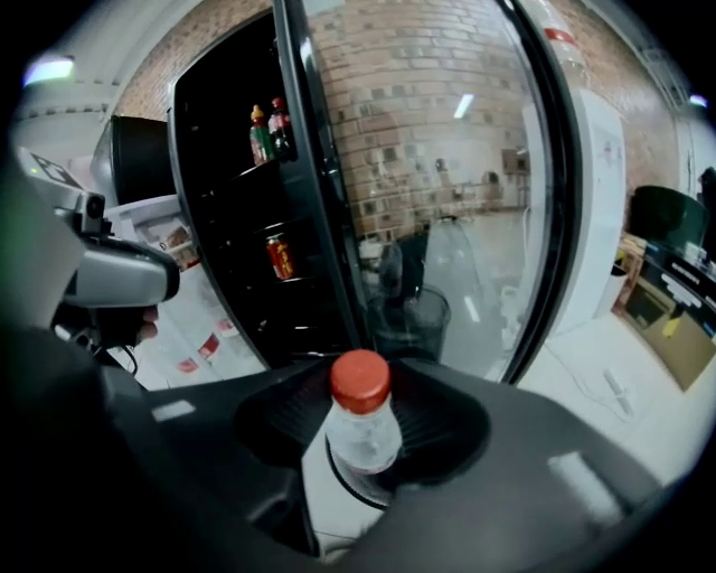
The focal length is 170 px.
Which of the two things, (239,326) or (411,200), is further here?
(411,200)

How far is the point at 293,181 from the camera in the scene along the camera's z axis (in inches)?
20.45

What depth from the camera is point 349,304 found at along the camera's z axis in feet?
0.835

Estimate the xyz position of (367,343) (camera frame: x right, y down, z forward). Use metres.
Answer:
(0.015, 0.113, 0.302)

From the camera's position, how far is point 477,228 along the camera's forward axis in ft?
1.993

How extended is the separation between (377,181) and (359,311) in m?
0.519

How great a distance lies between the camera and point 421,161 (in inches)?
20.54

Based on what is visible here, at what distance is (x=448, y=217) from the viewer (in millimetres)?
604

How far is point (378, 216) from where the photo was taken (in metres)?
0.631

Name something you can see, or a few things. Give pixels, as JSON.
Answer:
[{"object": "bottle", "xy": [360, 431]}]

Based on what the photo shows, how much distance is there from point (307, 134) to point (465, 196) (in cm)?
64.6

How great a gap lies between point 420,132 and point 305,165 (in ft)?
1.874

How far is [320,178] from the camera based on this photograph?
182mm

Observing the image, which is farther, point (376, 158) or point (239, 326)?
point (376, 158)

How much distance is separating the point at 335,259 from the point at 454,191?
609 mm

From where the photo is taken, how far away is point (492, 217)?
22.81 inches

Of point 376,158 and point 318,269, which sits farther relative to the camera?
point 376,158

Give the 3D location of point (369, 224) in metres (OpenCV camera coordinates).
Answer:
(0.041, -0.228, 0.648)
